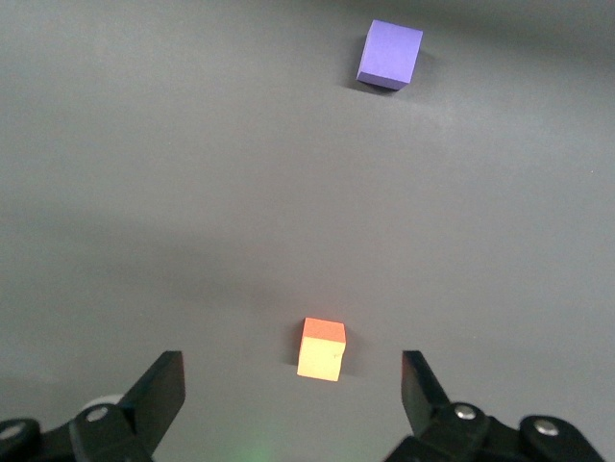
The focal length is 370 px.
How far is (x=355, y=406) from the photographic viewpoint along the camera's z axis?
606 mm

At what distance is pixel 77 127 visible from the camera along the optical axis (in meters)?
0.526

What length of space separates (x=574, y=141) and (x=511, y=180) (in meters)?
0.097

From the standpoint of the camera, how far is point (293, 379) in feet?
1.964

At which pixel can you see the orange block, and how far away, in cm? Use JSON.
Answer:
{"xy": [322, 348], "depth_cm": 51.9}

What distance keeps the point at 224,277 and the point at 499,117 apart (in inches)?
17.90

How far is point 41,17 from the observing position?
19.61 inches

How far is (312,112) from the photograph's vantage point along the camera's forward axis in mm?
513

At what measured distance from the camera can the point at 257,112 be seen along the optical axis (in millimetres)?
515

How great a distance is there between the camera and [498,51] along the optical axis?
491 millimetres

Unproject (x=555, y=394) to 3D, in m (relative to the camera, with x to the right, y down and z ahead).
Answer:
(0.395, 0.259, 0.591)

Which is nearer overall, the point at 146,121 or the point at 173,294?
the point at 146,121

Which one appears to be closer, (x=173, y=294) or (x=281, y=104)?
(x=281, y=104)

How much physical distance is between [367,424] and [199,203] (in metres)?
0.448

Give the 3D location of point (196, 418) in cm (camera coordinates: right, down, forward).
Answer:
(-19.0, 31.1, 61.9)

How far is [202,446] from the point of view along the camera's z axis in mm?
630

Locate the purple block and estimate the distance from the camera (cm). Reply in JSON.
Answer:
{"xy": [390, 54], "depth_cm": 44.7}

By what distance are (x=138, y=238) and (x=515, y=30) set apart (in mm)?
600
